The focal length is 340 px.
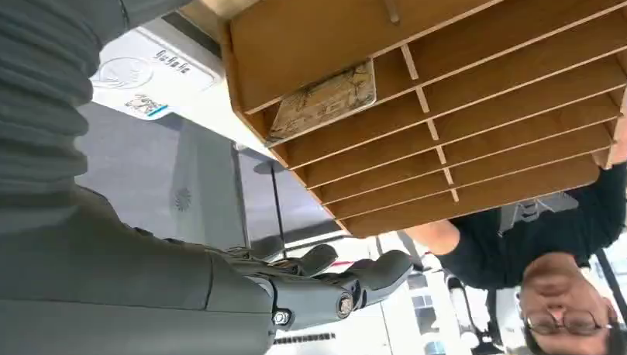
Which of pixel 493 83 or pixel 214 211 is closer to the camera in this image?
pixel 493 83

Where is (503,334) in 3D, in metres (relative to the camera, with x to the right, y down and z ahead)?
(0.858, 0.711, 1.498)

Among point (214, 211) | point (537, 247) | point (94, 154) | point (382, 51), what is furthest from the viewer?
point (94, 154)

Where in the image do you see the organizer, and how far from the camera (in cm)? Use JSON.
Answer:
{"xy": [477, 87], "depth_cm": 19.1}

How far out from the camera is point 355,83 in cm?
16.1

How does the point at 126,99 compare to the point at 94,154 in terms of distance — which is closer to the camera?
the point at 126,99

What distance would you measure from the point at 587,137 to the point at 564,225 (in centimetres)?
70.6

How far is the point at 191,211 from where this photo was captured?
4.417ft

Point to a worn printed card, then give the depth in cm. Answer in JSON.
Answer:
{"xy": [323, 101], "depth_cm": 16.4}

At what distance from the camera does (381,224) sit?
0.29m

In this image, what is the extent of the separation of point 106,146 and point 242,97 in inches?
82.34

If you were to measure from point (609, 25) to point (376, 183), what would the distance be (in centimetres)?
15.6

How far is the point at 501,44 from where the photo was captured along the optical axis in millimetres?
168

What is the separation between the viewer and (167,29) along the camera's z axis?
0.19 meters

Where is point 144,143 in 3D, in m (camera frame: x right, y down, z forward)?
(-1.008, -0.201, 1.987)

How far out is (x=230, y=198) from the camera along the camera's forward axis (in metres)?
1.51

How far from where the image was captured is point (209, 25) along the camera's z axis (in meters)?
0.22

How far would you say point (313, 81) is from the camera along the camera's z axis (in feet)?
0.60

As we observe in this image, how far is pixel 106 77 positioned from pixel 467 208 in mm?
269
